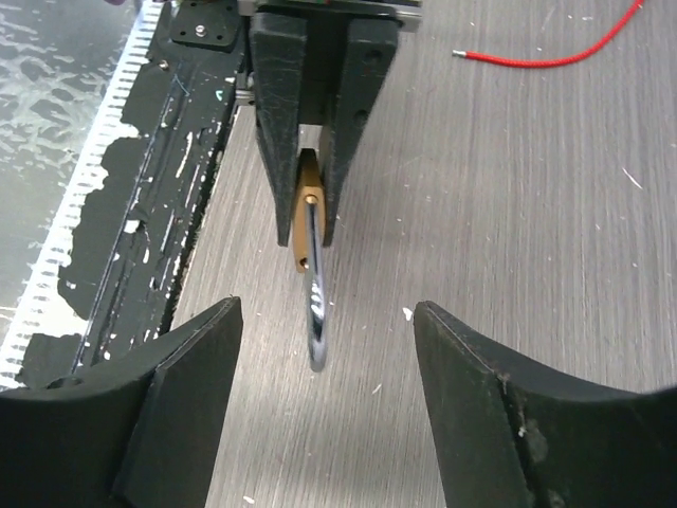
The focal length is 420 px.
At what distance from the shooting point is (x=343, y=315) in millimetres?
343

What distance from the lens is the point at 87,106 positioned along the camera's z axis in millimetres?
413

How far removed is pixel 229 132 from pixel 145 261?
0.15 meters

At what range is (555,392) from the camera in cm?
6.7

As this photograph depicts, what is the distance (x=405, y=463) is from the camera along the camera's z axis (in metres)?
0.31

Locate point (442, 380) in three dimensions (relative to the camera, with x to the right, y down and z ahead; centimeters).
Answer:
(3.0, 3.3, 11.4)

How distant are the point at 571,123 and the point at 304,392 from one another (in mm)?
347

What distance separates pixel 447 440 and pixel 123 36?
0.51 m

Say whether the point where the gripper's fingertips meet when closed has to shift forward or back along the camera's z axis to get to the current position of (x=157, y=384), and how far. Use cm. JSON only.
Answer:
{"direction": "back", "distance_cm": 6.9}

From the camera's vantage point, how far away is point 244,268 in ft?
1.18

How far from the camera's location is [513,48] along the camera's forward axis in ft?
1.38

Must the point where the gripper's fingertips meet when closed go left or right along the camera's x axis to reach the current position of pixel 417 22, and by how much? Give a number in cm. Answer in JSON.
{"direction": "right", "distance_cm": 4.0}

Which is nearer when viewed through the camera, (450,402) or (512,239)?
(450,402)

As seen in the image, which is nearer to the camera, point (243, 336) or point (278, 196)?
point (278, 196)

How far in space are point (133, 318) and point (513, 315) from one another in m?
0.32

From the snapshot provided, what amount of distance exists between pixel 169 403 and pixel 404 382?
263 mm

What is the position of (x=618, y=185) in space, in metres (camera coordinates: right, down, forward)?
(0.256, -0.065, 0.369)

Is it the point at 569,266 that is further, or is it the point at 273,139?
the point at 569,266

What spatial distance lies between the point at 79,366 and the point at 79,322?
0.04m

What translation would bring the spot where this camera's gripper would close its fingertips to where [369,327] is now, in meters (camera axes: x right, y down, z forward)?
(0.032, 0.038, 0.189)

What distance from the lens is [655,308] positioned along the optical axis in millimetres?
335

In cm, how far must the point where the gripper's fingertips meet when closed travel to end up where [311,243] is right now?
5.5

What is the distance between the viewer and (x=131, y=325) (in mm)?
346

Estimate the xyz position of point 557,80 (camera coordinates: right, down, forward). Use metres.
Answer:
(0.222, -0.175, 0.406)

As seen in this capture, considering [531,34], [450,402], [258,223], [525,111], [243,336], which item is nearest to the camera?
[450,402]

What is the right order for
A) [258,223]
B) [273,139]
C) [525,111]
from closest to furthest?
1. [273,139]
2. [258,223]
3. [525,111]

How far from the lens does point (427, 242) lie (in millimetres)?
359
